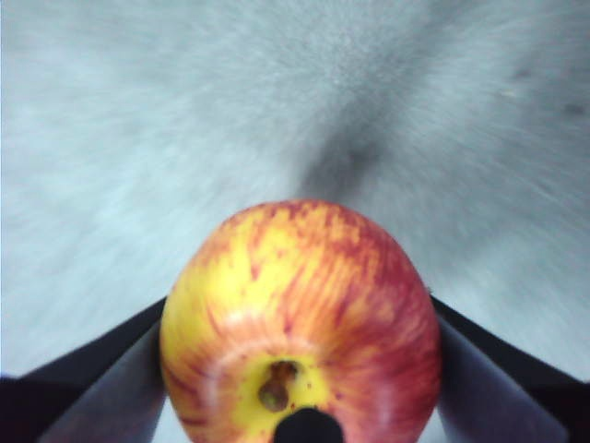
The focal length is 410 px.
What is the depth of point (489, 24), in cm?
14.8
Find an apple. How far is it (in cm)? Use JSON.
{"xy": [300, 308], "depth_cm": 8.1}
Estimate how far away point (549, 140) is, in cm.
15.6
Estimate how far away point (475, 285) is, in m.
0.174
